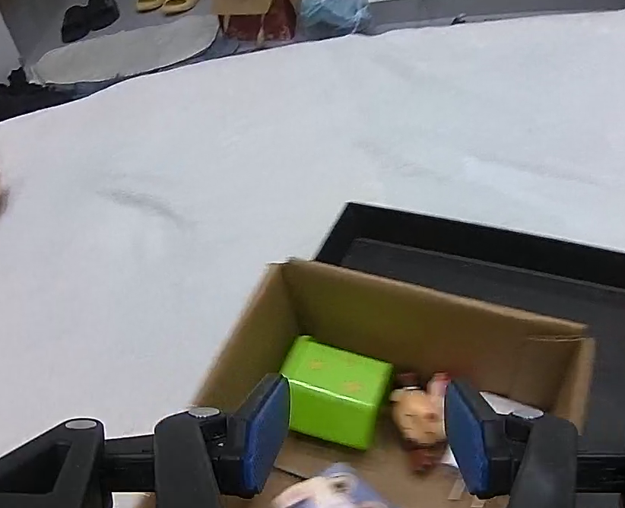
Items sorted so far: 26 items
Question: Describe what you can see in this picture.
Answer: Two gripper fingers with blue pads are over an open cardboard box holding a green object and a few small items, with a black tray beside it on a white surface and shoes in the background.

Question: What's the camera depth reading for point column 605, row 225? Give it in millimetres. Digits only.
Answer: 385

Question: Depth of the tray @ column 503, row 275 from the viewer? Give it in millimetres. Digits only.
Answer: 372

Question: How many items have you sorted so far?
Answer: 26 items

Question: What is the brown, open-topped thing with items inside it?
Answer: It is a cardboard box.

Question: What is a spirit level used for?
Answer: It is used to check whether a surface is perfectly horizontal or vertical.

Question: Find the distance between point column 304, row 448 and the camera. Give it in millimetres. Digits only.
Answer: 309

